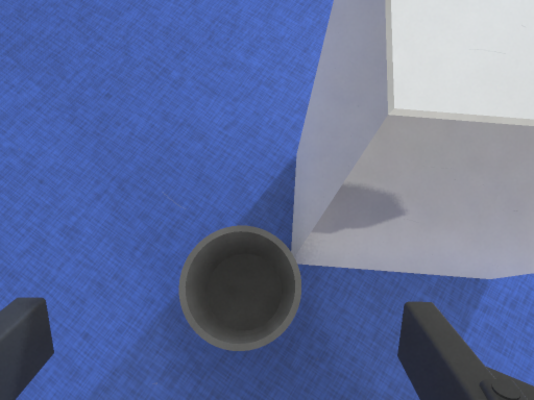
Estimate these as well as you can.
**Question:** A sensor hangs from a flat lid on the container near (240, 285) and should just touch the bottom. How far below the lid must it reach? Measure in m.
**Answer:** 0.054

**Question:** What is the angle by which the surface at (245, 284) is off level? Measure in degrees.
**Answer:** 0

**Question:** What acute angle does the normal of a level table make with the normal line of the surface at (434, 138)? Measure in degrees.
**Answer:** 90

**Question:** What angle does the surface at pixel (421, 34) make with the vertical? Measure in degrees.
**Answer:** 90

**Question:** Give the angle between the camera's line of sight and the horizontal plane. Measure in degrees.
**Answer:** 73

